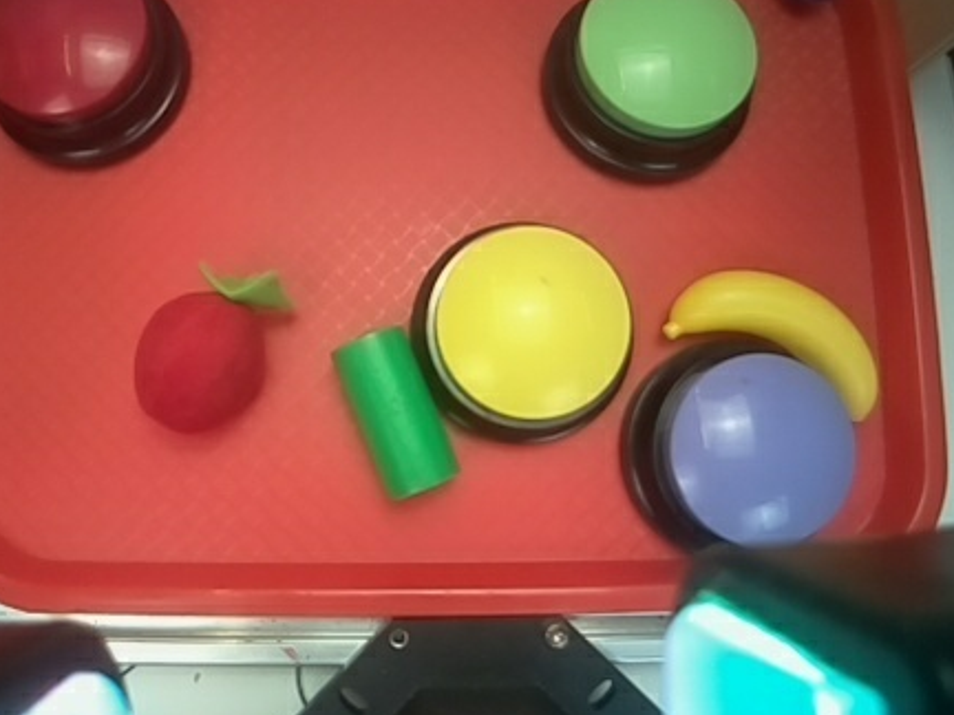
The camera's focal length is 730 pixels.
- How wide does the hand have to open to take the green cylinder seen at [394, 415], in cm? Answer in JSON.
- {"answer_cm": 2.9}
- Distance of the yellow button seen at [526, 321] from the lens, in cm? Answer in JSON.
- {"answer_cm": 25.7}
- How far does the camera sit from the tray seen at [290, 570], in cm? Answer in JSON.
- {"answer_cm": 27.7}
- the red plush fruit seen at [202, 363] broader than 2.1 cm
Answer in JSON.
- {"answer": true}
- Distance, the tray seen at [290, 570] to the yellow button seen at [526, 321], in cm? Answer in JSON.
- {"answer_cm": 12.8}
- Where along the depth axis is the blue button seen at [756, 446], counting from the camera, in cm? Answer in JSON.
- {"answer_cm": 25.2}
